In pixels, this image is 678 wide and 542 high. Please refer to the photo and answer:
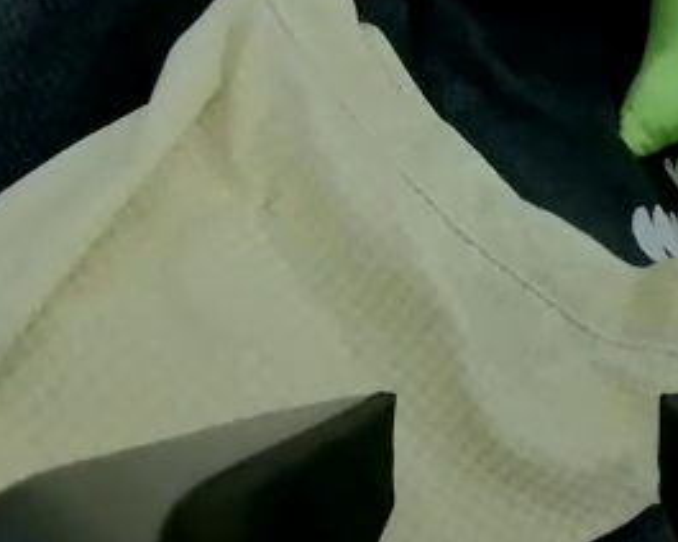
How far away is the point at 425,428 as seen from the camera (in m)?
0.142

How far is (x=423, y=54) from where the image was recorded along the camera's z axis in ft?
0.715

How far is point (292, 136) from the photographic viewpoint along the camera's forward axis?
0.550ft

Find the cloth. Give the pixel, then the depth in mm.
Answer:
(216, 308), 145 mm

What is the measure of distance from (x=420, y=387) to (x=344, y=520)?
77mm

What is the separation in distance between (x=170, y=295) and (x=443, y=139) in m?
0.142

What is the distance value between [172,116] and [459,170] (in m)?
0.130

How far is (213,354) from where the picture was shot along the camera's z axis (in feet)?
0.458

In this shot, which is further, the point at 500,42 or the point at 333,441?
the point at 500,42

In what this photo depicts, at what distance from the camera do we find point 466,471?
137mm

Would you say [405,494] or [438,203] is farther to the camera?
[438,203]

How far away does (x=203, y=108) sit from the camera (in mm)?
164

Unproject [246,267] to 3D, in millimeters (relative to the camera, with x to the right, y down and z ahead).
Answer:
(-34, -1, 153)

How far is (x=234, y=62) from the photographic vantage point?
17.0cm

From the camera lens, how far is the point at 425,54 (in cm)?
21.8

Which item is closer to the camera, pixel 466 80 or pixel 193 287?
pixel 193 287

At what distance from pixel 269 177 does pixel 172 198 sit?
0.124 ft

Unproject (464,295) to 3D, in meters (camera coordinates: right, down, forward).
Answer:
(0.051, 0.011, 0.159)
